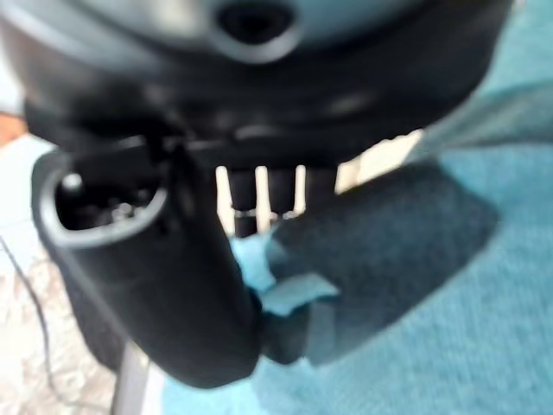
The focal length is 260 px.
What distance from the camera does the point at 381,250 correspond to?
0.296ft

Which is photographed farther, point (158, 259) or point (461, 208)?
point (461, 208)

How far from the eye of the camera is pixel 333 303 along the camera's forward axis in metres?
0.09

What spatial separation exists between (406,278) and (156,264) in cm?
7.7

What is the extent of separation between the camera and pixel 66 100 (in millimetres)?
49

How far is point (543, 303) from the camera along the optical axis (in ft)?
0.23

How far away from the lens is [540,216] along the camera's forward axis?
77mm

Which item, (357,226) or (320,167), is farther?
(357,226)

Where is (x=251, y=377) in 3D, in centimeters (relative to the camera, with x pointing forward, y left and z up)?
(10.7, 1.0, -6.6)

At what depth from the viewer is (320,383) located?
95 mm

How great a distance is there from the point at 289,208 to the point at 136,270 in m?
0.10

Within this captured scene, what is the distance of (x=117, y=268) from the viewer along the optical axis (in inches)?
2.36

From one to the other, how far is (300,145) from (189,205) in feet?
0.10

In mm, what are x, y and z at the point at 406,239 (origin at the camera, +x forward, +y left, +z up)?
(89, -44, -8)

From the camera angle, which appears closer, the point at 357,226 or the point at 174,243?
the point at 174,243

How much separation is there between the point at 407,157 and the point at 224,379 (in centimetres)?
11.6

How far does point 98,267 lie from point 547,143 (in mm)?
138

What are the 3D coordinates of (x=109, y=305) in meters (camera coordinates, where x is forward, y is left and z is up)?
(0.067, 0.043, -0.023)

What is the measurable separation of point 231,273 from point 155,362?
39mm

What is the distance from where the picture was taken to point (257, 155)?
2.46 inches

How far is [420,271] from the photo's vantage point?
0.283ft
